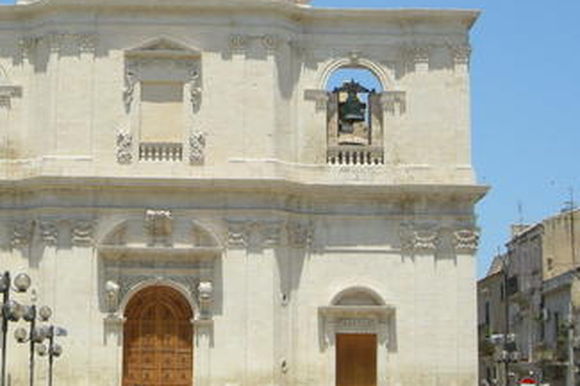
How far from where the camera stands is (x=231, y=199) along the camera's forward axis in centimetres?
3955

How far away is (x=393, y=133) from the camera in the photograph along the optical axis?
40888 millimetres

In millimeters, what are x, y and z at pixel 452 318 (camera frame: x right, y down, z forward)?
(4179, 3238, 40112)

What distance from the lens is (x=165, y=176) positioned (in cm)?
3940

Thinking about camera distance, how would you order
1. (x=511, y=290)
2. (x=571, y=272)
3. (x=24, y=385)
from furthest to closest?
(x=511, y=290), (x=571, y=272), (x=24, y=385)

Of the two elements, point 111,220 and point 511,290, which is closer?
point 111,220

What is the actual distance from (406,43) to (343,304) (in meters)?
7.16

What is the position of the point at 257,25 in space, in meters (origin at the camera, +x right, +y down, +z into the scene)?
(-0.84, -4.39, 40.25)

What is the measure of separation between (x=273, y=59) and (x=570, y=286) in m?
21.2

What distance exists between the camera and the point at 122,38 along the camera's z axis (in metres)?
40.2

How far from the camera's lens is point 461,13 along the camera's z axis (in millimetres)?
40859

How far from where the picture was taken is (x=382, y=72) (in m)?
41.2

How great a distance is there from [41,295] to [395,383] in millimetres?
9322

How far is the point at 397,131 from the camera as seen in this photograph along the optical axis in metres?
40.9

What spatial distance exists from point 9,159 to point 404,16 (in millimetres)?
11129

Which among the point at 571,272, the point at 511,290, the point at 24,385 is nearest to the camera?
the point at 24,385

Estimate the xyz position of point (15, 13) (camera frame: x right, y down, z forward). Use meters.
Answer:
(-7.32, -4.77, 40.44)

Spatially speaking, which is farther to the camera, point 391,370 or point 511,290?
point 511,290

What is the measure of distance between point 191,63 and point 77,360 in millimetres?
8262

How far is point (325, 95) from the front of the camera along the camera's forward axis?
134 feet

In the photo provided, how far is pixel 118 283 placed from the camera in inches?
1552

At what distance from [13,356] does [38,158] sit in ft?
16.9

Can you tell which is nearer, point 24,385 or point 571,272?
point 24,385
